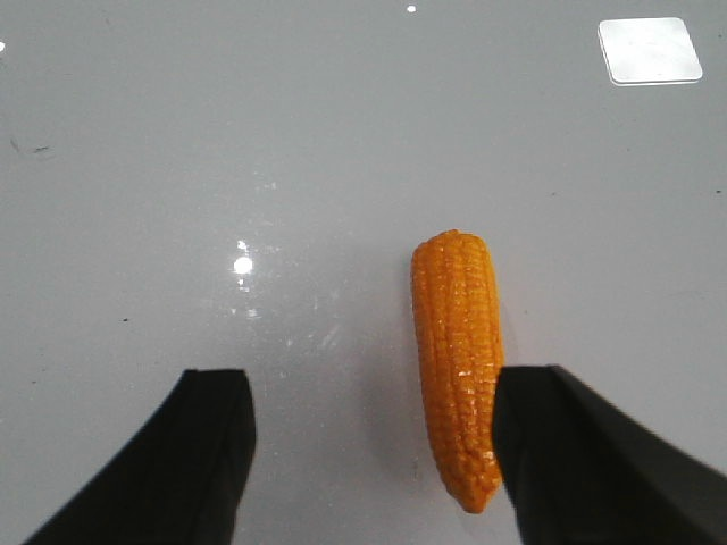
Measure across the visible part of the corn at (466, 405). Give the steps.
Real size ~ 13.4 cm
Edge pixels: (447, 232), (478, 512)
Size in the image = sqrt((478 - 447)**2 + (512 - 232)**2) = 282 px
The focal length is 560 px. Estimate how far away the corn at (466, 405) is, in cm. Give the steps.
Distance = focal length * real size / size in the image = 560 * 13.4 / 282 = 26.6 cm
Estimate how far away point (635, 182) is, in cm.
35.6
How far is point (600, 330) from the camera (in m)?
0.309
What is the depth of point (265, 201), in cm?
36.4
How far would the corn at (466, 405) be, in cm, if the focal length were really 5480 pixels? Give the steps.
Distance = focal length * real size / size in the image = 5480 * 13.4 / 282 = 260.4 cm
